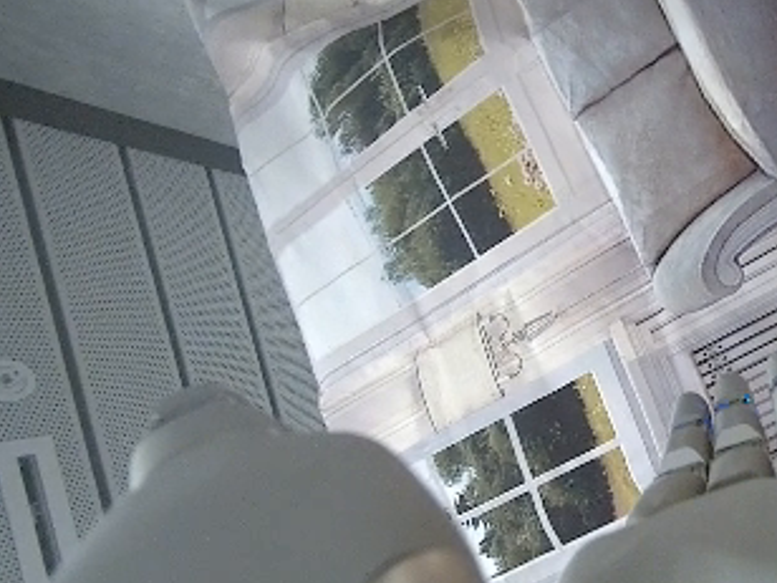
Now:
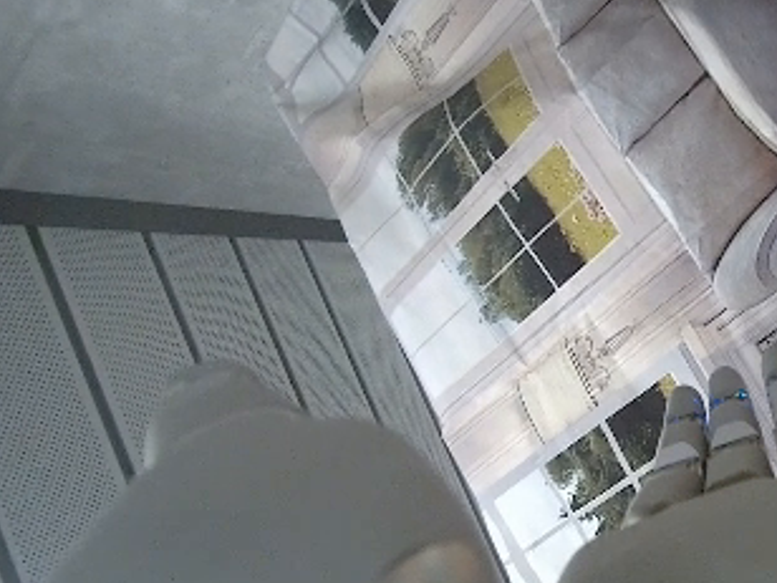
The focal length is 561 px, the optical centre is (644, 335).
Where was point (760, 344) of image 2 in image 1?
[695, 354]
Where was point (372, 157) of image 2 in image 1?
[284, 70]
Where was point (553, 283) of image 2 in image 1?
[473, 250]
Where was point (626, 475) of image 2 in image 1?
[525, 480]
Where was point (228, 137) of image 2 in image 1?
[130, 29]
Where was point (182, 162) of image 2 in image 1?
[68, 46]
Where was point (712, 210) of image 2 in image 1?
[663, 197]
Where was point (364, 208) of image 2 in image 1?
[267, 127]
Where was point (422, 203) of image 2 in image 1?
[334, 132]
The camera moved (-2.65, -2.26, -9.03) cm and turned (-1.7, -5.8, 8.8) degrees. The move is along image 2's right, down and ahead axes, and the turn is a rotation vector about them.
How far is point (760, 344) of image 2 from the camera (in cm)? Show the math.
Same point in image 1: (695, 354)
Lens distortion: small
Corrected for the turn = (695, 354) rotated by (1.7, 5.8, -8.8) degrees = (754, 325)
Parallax in y = 325 − 344 = -19 px
Pixels from centre = 325 − 335 = -10 px
Depth = (focal length × move down − pixels from centre × move ahead) ÷ parallax = (561 × (-2.26) − (-10) × (-9.03)) ÷ (-19) = (-1267.86 − 90.3) ÷ (-19) = -1358.16 ÷ (-19) = 71.5 cm
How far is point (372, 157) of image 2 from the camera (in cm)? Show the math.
Same point in image 1: (284, 70)
Lens distortion: small, but non-square pixels can throw off triangulation
Depth by eye ≈ 92.1 cm
